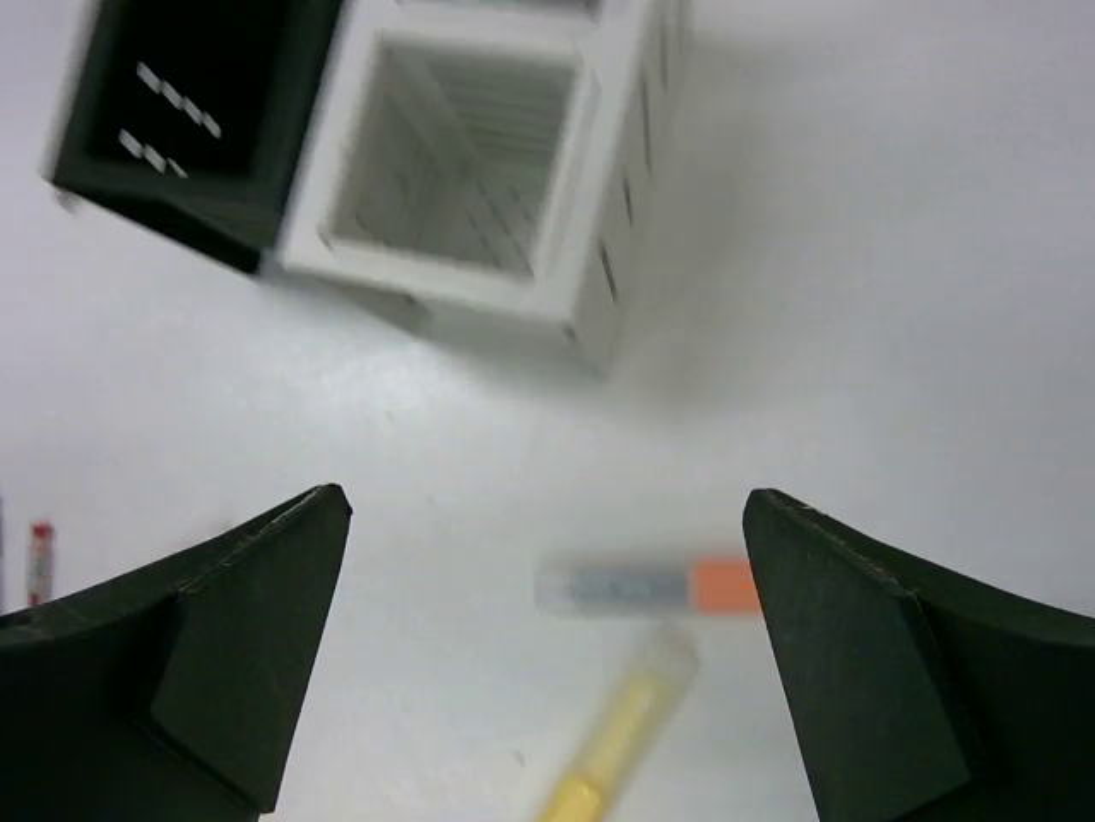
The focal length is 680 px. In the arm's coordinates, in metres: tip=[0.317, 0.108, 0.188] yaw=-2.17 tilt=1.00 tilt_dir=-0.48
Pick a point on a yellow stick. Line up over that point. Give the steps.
Yellow stick: pixel (616, 745)
Where the gripper would land: (618, 500)
Offset right in the image ≈ -0.003 m
Offset up in the image ≈ -0.112 m
Image right, in the arm's axes = (cos(yaw), sin(yaw)) = (cos(-2.17), sin(-2.17)) = (-0.564, -0.826)
Image up, in the arm's axes = (-sin(yaw), cos(yaw)) = (0.826, -0.564)
Move = offset right × image right + offset up × image up = -0.003 × (-0.564, -0.826) + (-0.112) × (0.826, -0.564) = (-0.091, 0.066) m
New position = tip + move = (0.317, 0.108) + (-0.091, 0.066) = (0.226, 0.174) m
Distance to move = √((-0.091)² + 0.066²) = 0.112 m
Lined up already (within 0.02 m)? 0.112 ≥ 0.02, so no
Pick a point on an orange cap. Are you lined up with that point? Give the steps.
Orange cap: pixel (722, 586)
Where the gripper would land: (618, 500)
Offset right in the image ≈ 0.047 m
Offset up in the image ≈ -0.038 m
Image right, in the arm's axes = (cos(yaw), sin(yaw)) = (cos(-2.17), sin(-2.17)) = (-0.564, -0.826)
Image up, in the arm's axes = (-sin(yaw), cos(yaw)) = (0.826, -0.564)
Move = offset right × image right + offset up × image up = 0.047 × (-0.564, -0.826) + (-0.038) × (0.826, -0.564) = (-0.058, -0.017) m
New position = tip + move = (0.317, 0.108) + (-0.058, -0.017) = (0.259, 0.091) m
Distance to move = √((-0.058)² + (-0.017)²) = 0.060 m
Lined up (within 0.02 m)? 0.060 ≥ 0.02, so no
